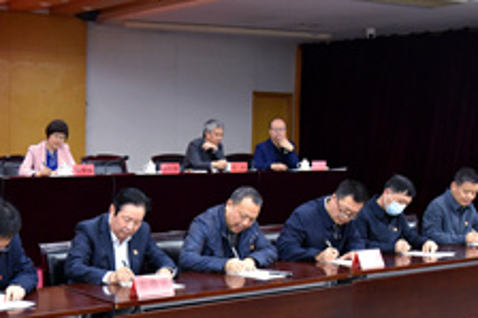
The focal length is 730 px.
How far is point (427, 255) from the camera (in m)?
4.561
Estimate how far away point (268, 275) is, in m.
3.774
